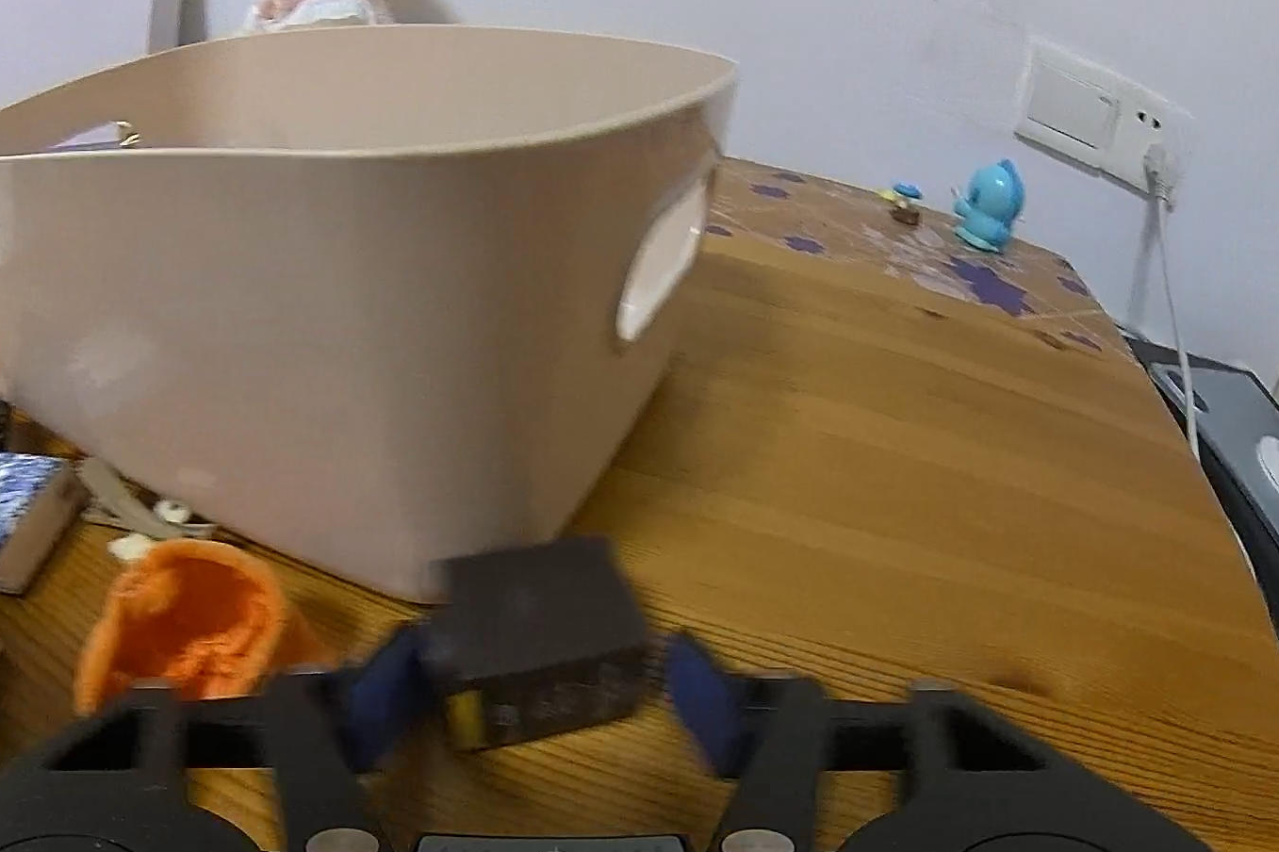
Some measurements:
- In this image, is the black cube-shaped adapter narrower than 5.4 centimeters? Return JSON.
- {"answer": true}
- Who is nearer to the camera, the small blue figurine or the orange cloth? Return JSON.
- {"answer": "orange cloth"}
